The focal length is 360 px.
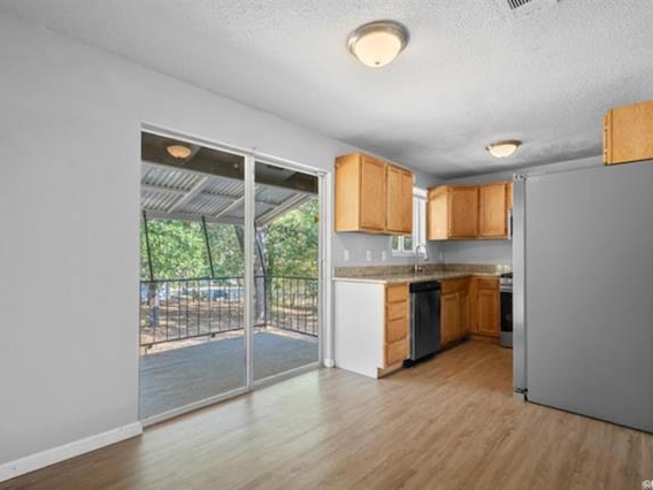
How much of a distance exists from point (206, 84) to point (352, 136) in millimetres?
1765

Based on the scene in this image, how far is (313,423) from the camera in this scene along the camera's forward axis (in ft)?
8.36

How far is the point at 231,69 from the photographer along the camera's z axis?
255 cm

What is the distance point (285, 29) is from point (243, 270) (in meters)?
1.92

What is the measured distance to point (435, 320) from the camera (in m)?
4.21

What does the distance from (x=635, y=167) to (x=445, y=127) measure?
5.51 ft

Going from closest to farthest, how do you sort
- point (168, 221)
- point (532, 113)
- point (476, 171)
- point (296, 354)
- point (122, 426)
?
point (122, 426), point (168, 221), point (532, 113), point (296, 354), point (476, 171)

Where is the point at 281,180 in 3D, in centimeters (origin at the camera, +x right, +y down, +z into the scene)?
(-47, -67, 368)

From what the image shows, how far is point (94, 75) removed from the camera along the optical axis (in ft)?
7.40

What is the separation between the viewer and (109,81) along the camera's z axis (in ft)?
7.63

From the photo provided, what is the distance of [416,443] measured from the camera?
7.57ft

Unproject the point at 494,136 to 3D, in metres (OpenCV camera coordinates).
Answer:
(1.89, -1.22, 4.04)

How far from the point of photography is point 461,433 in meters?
2.45

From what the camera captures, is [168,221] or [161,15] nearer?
[161,15]

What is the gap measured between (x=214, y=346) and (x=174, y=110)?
2468mm

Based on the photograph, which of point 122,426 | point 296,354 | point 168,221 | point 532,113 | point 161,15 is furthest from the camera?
point 296,354

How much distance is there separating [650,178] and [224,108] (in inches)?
125

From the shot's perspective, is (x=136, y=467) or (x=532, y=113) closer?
(x=136, y=467)

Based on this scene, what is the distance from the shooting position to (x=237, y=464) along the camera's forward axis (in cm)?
205

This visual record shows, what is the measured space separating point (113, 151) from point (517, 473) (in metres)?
3.13

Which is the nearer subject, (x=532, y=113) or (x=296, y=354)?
(x=532, y=113)

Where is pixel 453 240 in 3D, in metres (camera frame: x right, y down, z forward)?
(2.19, -0.07, 6.21)

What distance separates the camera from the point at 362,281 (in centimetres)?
375
